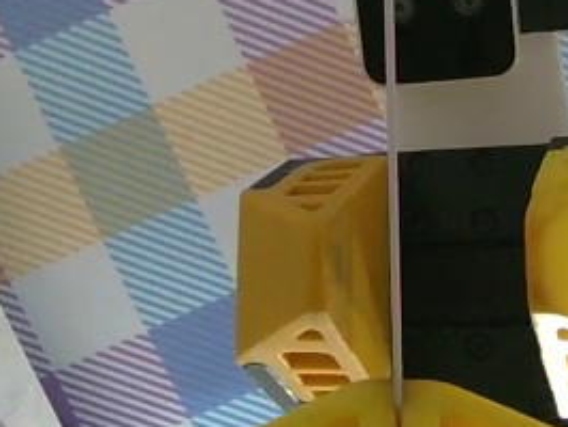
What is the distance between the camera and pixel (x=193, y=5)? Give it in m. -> 0.707
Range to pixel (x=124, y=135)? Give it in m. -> 0.734
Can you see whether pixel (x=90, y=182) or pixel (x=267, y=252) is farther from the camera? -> pixel (x=90, y=182)
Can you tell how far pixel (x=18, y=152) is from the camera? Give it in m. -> 0.745
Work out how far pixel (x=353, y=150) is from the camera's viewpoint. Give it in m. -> 0.718
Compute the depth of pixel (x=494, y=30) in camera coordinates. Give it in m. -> 0.208
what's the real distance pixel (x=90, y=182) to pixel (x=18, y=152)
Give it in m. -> 0.066
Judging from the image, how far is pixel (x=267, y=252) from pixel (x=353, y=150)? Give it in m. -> 0.569
